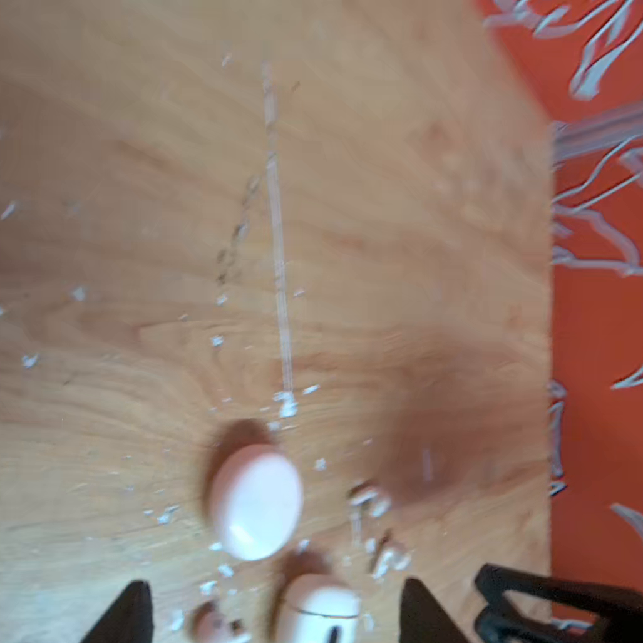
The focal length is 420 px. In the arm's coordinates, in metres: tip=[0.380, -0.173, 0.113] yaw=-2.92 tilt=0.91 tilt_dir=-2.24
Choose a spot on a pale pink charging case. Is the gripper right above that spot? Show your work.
Pale pink charging case: at (255, 509)
Where the gripper would land: (99, 515)
Gap right in the image ≈ 0.066 m
Gap up in the image ≈ -0.008 m
Image right, in the arm's axes = (cos(yaw), sin(yaw)) = (cos(-2.92), sin(-2.92)) = (-0.976, -0.220)
Image up, in the arm's axes = (-sin(yaw), cos(yaw)) = (0.220, -0.976)
Move = gap right * image right + gap up * image up = 0.066 * (-0.976, -0.220) + (-0.008) * (0.220, -0.976) = (-0.066, -0.007) m
Goal = tip + move = (0.380, -0.173) + (-0.066, -0.007) = (0.314, -0.180) m
Length of the move = sqrt((-0.066)^2 + (-0.007)^2) = 0.066 m
Lined up (within 0.02 m)? 0.066 >= 0.02, so no
